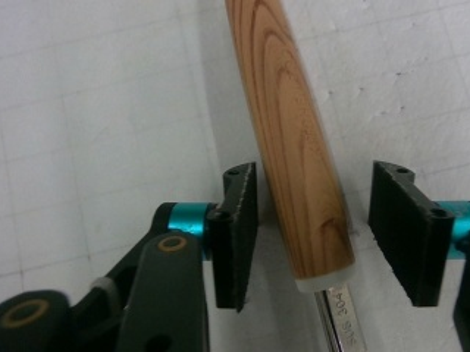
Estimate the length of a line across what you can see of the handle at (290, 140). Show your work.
True span ≈ 1.9 cm
Opposite edges: (260, 148), (321, 132)
Span in pixels = sqrt((321 - 260)^2 + (148 - 132)^2) = 63 px
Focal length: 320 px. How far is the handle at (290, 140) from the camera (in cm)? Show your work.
Distance from the camera = focal length * true span / span in pixels = 320 * 1.9 / 63 = 9.7 cm
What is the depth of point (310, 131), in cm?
9.3
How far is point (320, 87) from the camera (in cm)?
11.5
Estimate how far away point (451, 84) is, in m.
0.114
